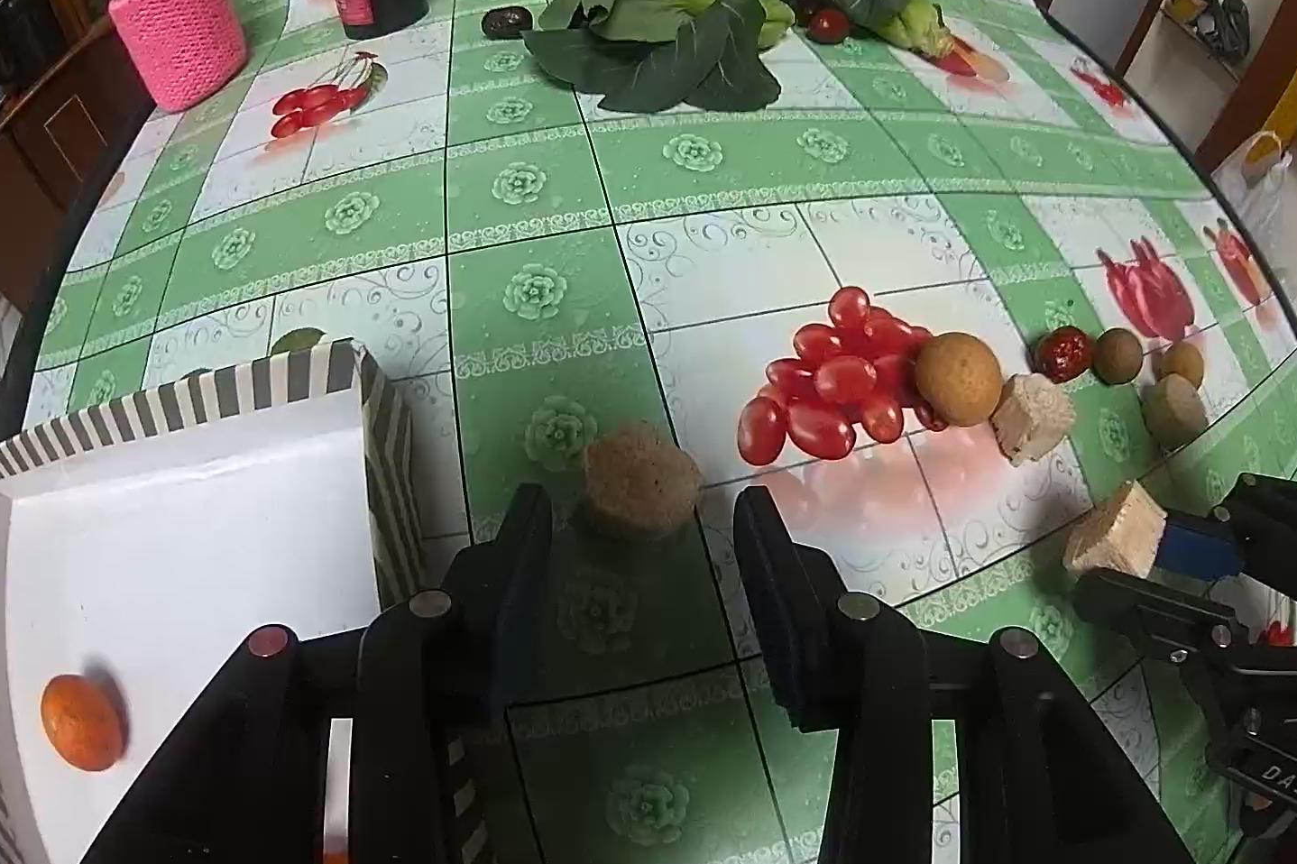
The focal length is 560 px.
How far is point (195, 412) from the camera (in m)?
0.119
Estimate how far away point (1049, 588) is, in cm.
12.8
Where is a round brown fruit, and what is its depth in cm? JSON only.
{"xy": [641, 482], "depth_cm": 13.0}
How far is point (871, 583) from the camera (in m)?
0.131
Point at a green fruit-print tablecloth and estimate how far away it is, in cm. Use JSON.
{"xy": [555, 216], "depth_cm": 18.9}
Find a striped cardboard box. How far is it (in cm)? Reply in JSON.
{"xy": [386, 448], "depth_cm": 11.6}
